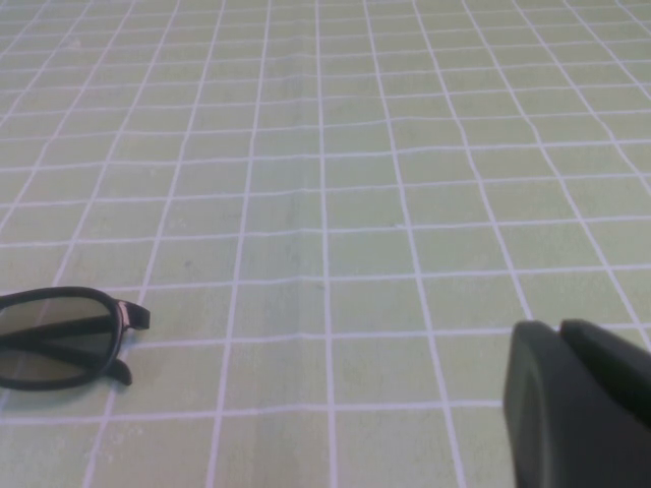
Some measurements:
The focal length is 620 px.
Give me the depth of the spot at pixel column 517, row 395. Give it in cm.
10.9
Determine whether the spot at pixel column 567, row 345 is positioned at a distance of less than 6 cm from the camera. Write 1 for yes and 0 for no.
0
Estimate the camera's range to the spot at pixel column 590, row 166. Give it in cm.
40.6
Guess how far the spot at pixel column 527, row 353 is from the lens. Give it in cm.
9.9
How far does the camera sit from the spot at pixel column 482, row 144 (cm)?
43.1
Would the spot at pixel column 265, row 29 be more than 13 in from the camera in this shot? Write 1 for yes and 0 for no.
1
